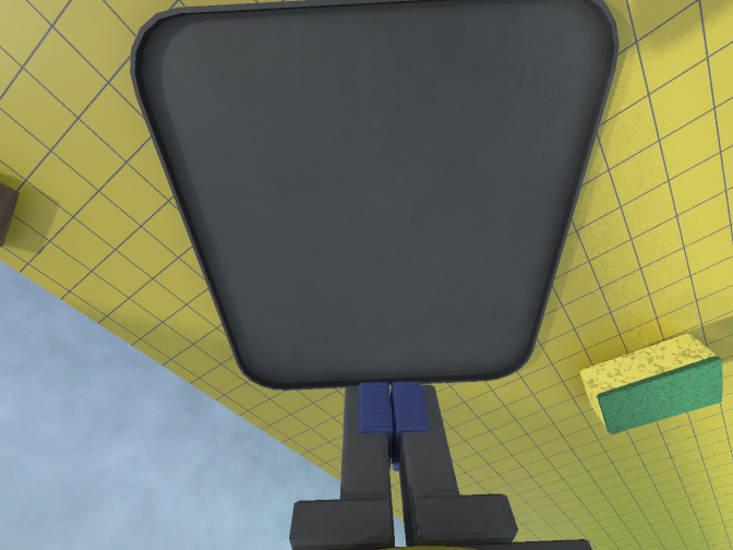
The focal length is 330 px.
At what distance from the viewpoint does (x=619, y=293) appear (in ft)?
0.93

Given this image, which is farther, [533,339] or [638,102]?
[533,339]

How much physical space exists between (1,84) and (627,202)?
41.4 centimetres

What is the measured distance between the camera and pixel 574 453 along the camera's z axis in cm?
41.5

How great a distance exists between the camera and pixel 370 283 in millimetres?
275

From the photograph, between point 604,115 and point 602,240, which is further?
point 602,240

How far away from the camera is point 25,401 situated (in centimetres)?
43.8

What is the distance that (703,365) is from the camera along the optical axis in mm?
281

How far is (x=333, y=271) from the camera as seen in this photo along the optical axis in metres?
0.27

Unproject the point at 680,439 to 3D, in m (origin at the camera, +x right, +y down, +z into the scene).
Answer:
(0.387, 0.203, 0.400)

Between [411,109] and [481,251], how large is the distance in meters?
0.12

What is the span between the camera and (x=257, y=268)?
0.27 meters

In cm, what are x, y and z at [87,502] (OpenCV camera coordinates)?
(-35.9, 29.4, 43.3)

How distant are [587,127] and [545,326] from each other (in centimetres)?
17.2

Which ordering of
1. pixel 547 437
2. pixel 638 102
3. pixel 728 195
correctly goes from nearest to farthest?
1. pixel 638 102
2. pixel 728 195
3. pixel 547 437

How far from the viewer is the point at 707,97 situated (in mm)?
207

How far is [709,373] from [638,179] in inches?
7.73
